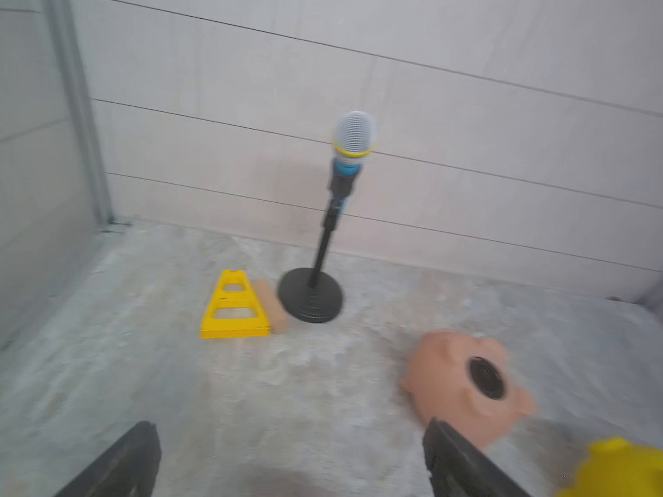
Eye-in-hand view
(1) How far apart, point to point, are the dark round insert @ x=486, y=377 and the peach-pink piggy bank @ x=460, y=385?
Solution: Estimated: 0.034 m.
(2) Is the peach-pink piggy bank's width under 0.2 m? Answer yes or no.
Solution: Yes.
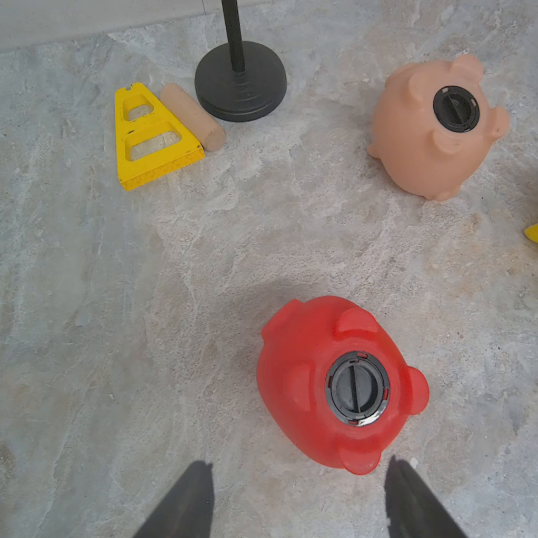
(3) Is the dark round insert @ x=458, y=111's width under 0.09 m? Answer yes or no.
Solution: Yes.
